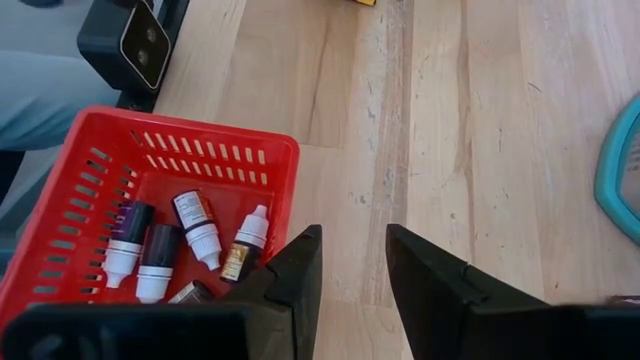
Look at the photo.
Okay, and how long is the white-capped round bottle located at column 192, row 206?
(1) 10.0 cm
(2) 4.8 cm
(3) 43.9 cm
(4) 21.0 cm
(2)

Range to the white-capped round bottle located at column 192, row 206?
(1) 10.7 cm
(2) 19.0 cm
(2)

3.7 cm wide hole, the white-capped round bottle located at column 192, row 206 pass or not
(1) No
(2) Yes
(2)

